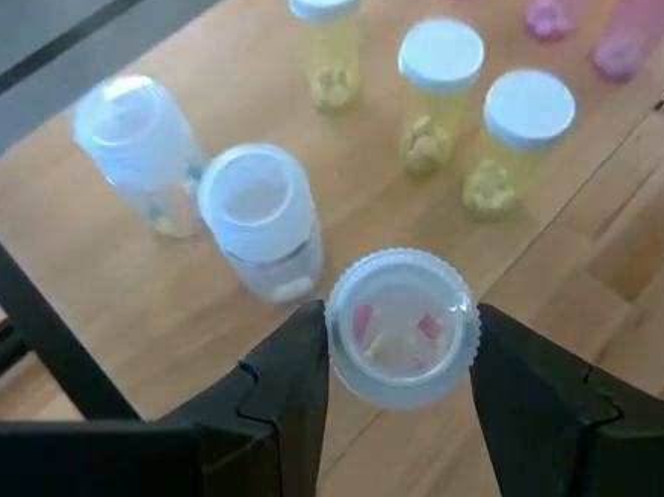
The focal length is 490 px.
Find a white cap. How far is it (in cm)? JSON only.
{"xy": [440, 52], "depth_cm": 16.0}
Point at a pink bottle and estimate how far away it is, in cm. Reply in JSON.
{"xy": [619, 44], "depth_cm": 21.5}
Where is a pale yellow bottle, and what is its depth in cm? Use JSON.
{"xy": [531, 108], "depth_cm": 15.1}
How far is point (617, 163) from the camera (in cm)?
37.9
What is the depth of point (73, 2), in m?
1.549
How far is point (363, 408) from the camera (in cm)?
17.5
